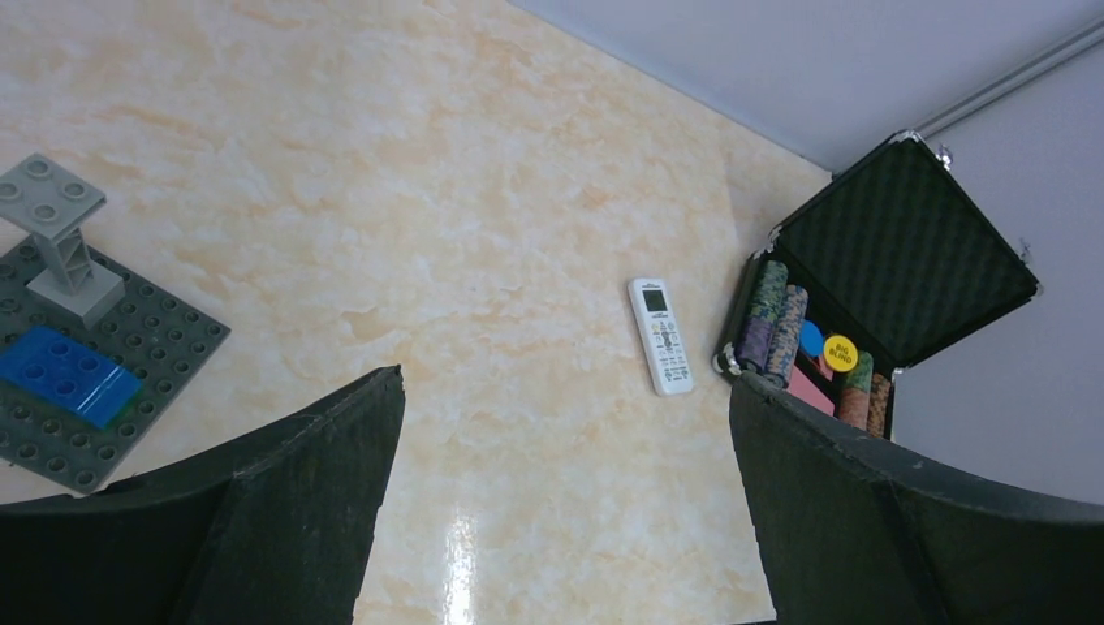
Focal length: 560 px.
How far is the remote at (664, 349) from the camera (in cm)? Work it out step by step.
Physical span ≈ 13.6 cm
Opposite edges: (645, 279), (676, 393)
Span in pixels = √((676 − 645)² + (393 − 279)²) = 118 px
Distance from the camera = focal length × physical span ÷ span in pixels = 560 × 13.6 ÷ 118 = 64.5 cm
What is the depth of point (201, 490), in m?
0.071
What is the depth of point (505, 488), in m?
0.477
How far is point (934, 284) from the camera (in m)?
0.758
